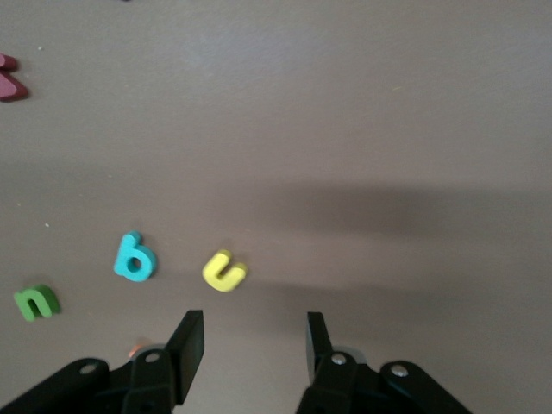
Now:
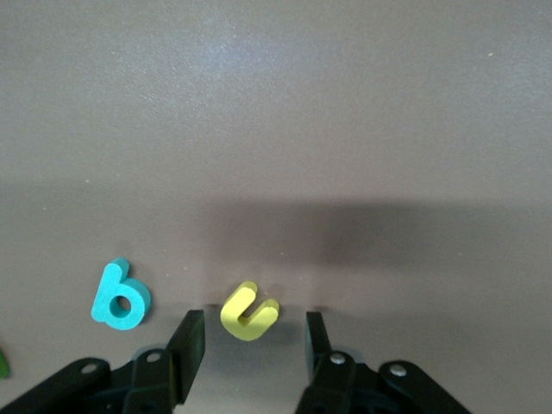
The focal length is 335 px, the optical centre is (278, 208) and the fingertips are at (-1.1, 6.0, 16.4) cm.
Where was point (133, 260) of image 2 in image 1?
[144, 231]
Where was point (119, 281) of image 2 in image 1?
[133, 247]
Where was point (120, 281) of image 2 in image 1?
[133, 247]
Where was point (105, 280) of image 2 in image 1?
[123, 246]
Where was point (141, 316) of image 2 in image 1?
[149, 272]
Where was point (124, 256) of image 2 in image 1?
[137, 228]
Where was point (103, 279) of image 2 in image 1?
[121, 245]
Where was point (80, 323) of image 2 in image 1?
[106, 276]
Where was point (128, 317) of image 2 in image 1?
[139, 272]
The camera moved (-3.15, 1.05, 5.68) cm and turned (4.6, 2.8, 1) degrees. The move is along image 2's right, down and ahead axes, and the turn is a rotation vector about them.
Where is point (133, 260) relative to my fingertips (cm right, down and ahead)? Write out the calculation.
Match in image 1: (144, 231)
Lens distortion: small
Corrected for the turn = (144, 231) rotated by (-4.6, -2.8, -1) degrees = (124, 262)
Parallax in x = 124 - 133 = -9 px, too small to triangulate
Estimated depth ≈ 16.3 cm
Right of the camera = (x - centre x) × depth / focal length = (133 - 278) × 16.3 / 335 = -7.1 cm
Down from the camera = (y - centre y) × depth / focal length = (260 - 208) × 16.3 / 335 = 2.5 cm
Offset = (right, down, depth) - fingertips = (-7.1, 2.5, 16.3) - (-1.1, 6.0, 16.4) = (-6.0, -3.5, -0.1) cm
Between the fingers? no
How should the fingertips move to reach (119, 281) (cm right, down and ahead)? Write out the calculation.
Match in image 1: (133, 247)
Lens distortion: small
Corrected for the turn = (133, 247) rotated by (-4.6, -2.8, -1) degrees = (112, 279)
Parallax in x = 112 - 119 = -7 px, too small to triangulate
Estimated depth ≈ 15.6 cm
Right of the camera = (x - centre x) × depth / focal length = (119 - 278) × 15.6 / 335 = -7.4 cm
Down from the camera = (y - centre y) × depth / focal length = (281 - 208) × 15.6 / 335 = 3.4 cm
Offset = (right, down, depth) - fingertips = (-7.4, 3.4, 15.6) - (-1.1, 6.0, 16.4) = (-6.3, -2.6, -0.8) cm
Between the fingers? no
